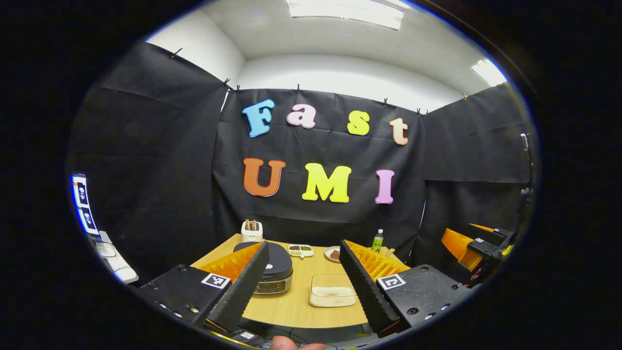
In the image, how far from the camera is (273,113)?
1.095 m

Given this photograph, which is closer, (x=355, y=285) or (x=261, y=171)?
(x=355, y=285)

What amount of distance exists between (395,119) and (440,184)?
69.0 cm

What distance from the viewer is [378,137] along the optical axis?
1063 millimetres

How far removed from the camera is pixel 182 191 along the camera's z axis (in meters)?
0.777

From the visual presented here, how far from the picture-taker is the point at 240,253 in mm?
105

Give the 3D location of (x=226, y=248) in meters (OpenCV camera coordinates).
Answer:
(-0.489, 0.461, 0.715)

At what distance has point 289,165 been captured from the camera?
3.598 feet

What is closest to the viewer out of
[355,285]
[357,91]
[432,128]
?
[355,285]

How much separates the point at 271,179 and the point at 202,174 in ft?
1.753

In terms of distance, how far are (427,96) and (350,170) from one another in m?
1.578

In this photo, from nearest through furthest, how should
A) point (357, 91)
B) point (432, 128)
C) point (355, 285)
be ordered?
1. point (355, 285)
2. point (432, 128)
3. point (357, 91)

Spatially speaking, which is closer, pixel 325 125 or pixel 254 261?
pixel 254 261

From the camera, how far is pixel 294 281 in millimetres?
528

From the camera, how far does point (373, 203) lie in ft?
3.397

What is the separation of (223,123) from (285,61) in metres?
1.224

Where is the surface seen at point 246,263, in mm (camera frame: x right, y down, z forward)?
(-48, 73, 92)

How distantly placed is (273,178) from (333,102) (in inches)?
32.43

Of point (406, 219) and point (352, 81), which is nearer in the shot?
point (406, 219)

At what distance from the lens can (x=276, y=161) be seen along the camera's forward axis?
3.575 ft

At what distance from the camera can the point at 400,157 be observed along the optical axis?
1.015 meters

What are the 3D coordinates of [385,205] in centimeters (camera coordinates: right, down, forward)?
(54.3, 22.8, 102.7)

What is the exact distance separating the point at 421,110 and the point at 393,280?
1.607 m
